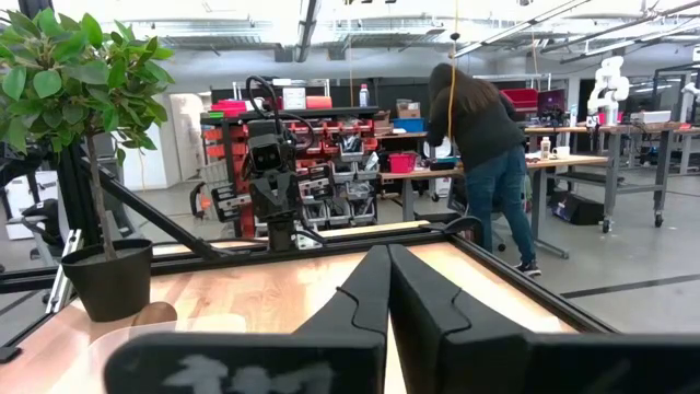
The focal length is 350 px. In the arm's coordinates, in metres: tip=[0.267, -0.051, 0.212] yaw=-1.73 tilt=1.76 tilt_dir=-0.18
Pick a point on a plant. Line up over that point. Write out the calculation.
Plant: at (83, 80)
Where the gripper would land: below the image
Error right in the image ~ -0.302 m
Error up in the image ~ 0.299 m
Image right, in the arm's axes = (cos(yaw), sin(yaw)) = (cos(-1.73), sin(-1.73)) = (-0.159, -0.987)
Image up, in the arm's axes = (-sin(yaw), cos(yaw)) = (0.987, -0.159)
Move = error right * image right + error up * image up = -0.302 * (-0.159, -0.987) + 0.299 * (0.987, -0.159) = (0.343, 0.251) m
Target = tip + move = (0.267, -0.051) + (0.343, 0.251) = (0.610, 0.200) m
Distance to move = sqrt(0.343**2 + 0.251**2) = 0.425 m
Lined up already (within 0.02 m)? 0.425 >= 0.02, so no
